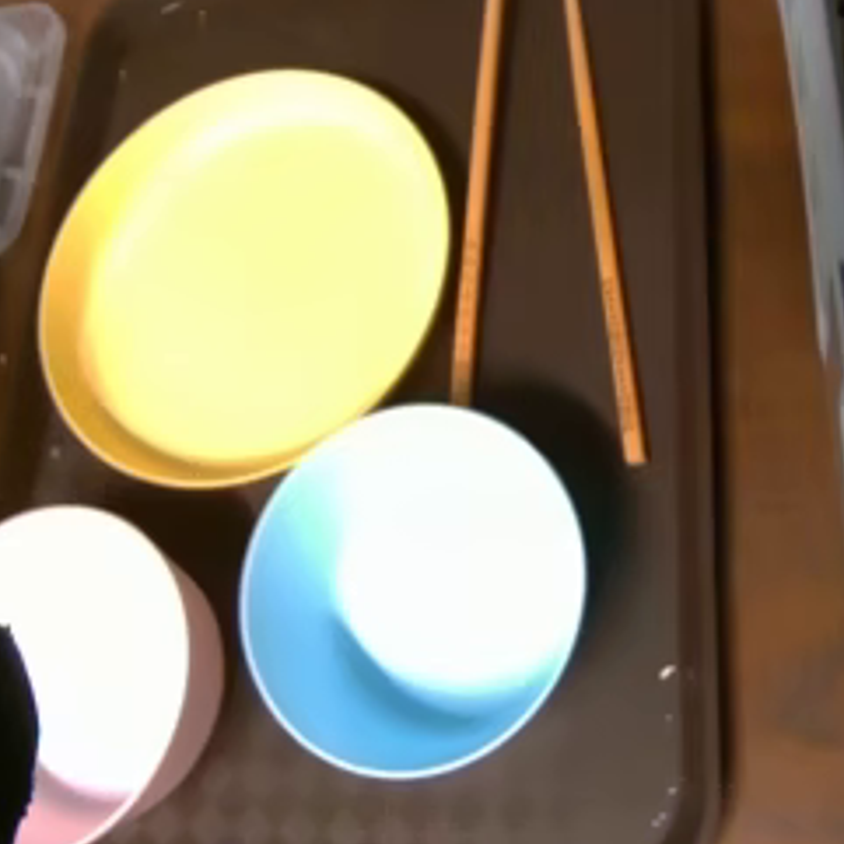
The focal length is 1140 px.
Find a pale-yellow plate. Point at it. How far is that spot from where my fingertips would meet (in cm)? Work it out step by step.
Where the fingertips would meet: at (568, 720), depth ≈ 9.5 cm
Pale-yellow plate: at (250, 253), depth ≈ 48.7 cm
Ahead = object depth − fingertip depth = 48.7 − 9.5 = 39.2 cm
Right of the fingertips ≈ -13.7 cm
Down from the fingertips ≈ -5.6 cm
Distance = √(ahead² + right² + down²) = √(39.2² + (-13.7)² + (-5.6)²) = 41.9 cm
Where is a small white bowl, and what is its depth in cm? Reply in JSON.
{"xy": [64, 576], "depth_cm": 42.8}
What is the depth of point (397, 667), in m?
0.399
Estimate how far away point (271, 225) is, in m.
0.490
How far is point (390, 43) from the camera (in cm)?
51.2
